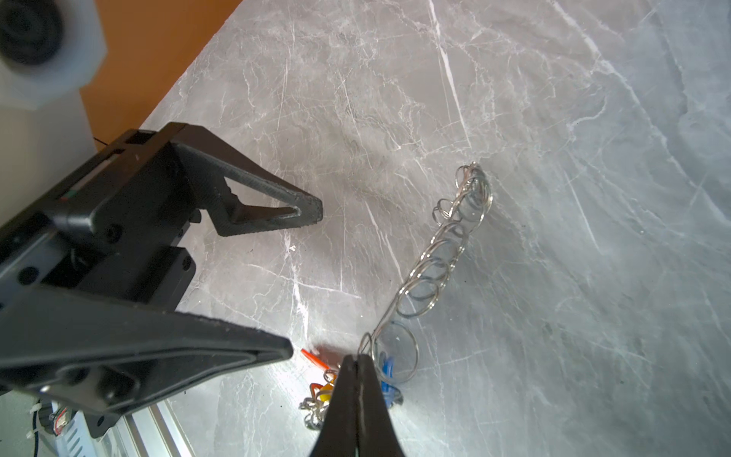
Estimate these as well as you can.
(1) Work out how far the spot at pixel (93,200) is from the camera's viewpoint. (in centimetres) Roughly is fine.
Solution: Roughly 10cm.
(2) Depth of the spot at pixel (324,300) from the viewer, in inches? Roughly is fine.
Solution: Roughly 10in.
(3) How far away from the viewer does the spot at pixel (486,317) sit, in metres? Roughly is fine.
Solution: Roughly 0.20m.
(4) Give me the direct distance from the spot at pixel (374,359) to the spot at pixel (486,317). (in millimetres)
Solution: Roughly 97mm.
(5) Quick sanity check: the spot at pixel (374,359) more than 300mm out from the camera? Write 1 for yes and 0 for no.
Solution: 0
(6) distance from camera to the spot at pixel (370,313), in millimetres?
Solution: Roughly 231mm.
